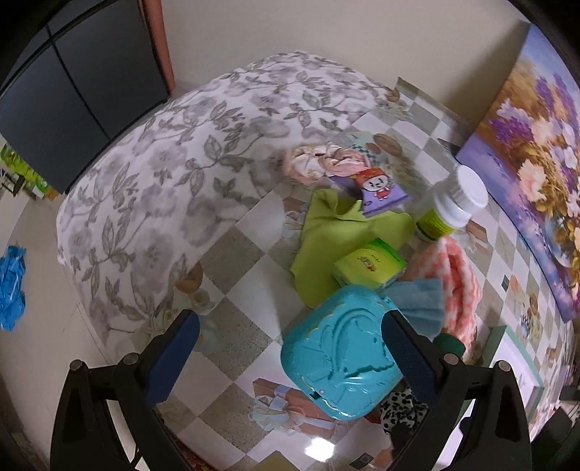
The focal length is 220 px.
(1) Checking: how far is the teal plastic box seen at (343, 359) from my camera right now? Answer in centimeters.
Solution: ~12.4 centimeters
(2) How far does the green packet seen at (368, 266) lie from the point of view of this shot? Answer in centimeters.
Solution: ~20.4 centimeters
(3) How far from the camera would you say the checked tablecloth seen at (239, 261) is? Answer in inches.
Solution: ~9.2 inches
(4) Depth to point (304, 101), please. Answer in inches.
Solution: ~13.0 inches
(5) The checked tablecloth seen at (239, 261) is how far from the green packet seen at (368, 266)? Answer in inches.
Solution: ~5.2 inches
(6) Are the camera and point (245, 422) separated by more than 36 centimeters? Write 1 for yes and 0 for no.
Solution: 0
